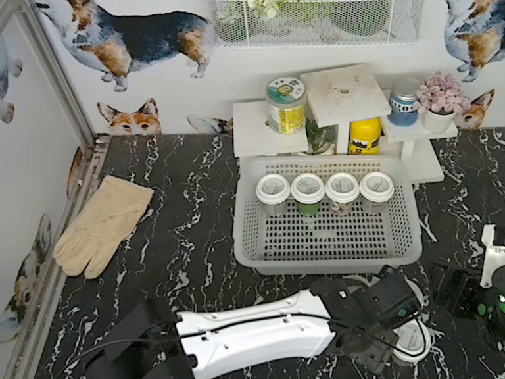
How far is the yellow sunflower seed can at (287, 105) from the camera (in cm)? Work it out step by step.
True span ≈ 11.9 cm
Opposite edges: (287, 75), (287, 135)
Span in the image = 135 - 75 = 60 px
Focal length ≈ 490 px
Depth = focal length · true span / span in the image = 490 · 11.9 / 60 = 97.2 cm
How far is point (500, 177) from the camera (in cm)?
114.9
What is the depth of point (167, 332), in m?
0.480
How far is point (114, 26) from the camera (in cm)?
103.6
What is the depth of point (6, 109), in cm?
92.7
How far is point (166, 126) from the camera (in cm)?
125.7
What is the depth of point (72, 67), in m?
1.108
